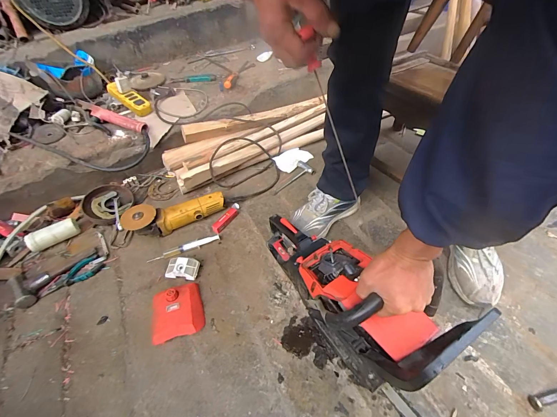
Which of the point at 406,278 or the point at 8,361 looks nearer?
the point at 406,278

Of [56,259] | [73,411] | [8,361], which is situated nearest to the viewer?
[73,411]

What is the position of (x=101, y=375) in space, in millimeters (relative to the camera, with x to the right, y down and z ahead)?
(-376, 355, 596)

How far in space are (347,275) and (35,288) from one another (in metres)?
0.81

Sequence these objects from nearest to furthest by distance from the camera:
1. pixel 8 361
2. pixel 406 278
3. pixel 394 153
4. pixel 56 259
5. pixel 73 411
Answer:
pixel 406 278
pixel 73 411
pixel 8 361
pixel 56 259
pixel 394 153

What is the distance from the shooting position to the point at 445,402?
519mm

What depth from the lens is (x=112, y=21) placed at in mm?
1244

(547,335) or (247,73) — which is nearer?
(547,335)

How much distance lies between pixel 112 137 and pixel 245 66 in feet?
2.08

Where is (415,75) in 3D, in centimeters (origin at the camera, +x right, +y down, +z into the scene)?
(43.9, -42.8, 90.4)

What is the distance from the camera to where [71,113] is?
3.358 ft

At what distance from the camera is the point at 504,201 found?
240 millimetres

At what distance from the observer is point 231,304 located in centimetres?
67.5

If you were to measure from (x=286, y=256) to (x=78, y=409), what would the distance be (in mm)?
529

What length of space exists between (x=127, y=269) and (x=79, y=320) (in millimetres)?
156

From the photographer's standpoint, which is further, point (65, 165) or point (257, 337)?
point (65, 165)

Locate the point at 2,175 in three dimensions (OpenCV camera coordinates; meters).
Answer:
(-0.869, -0.105, 0.885)

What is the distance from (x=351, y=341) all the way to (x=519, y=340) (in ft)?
1.30

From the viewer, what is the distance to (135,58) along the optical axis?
4.195ft

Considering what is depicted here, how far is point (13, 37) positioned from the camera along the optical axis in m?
1.17

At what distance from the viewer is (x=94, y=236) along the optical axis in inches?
34.29

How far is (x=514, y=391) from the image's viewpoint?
1.735 feet

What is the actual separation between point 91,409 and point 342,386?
500 mm
